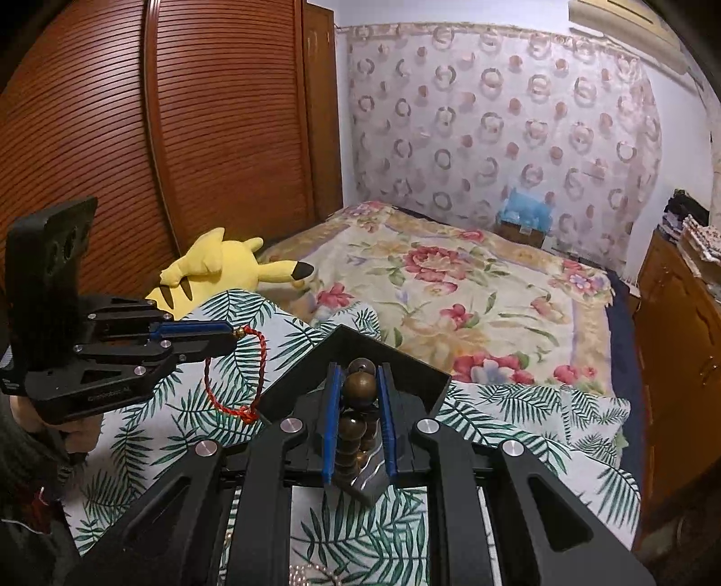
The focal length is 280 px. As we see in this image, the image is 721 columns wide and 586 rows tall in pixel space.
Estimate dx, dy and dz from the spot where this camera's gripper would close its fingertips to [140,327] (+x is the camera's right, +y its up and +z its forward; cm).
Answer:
(-15.2, 2.1, 1.9)

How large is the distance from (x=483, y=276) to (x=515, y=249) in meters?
0.309

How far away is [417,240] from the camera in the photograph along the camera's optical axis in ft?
3.925

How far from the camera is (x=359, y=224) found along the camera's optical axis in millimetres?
1273

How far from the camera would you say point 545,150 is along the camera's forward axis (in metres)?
1.267

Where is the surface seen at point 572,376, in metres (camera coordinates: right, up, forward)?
(0.574, -0.195, 0.565)

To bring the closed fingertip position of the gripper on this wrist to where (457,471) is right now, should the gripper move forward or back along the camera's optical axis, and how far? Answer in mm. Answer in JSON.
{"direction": "back", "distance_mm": 69}

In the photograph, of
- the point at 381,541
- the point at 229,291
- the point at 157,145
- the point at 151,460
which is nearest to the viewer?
the point at 381,541

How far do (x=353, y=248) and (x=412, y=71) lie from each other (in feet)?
4.841

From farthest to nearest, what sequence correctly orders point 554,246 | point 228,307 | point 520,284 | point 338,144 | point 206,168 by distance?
point 338,144
point 554,246
point 520,284
point 206,168
point 228,307

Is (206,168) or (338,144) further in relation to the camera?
(338,144)

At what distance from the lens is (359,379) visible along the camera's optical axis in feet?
0.357

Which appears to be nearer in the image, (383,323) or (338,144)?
(383,323)

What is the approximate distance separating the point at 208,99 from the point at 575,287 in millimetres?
1566

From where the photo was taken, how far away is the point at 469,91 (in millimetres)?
1307

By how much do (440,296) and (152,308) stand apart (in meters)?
0.816

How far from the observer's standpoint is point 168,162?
2.177ft

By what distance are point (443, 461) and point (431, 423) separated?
1.6 centimetres

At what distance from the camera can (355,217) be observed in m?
1.318

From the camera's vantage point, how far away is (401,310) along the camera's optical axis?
2.637ft

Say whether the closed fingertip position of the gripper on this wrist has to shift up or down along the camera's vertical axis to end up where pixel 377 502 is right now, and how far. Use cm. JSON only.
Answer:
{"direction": "down", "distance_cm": 13.3}

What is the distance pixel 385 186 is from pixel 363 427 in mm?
2223

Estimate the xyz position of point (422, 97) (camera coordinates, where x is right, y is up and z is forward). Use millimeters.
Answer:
(436, 1432, 1502)

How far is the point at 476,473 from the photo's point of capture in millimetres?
65

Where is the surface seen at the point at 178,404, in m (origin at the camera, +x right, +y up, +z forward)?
(-0.222, -0.123, 0.272)

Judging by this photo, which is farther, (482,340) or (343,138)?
(343,138)

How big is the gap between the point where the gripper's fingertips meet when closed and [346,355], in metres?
0.168
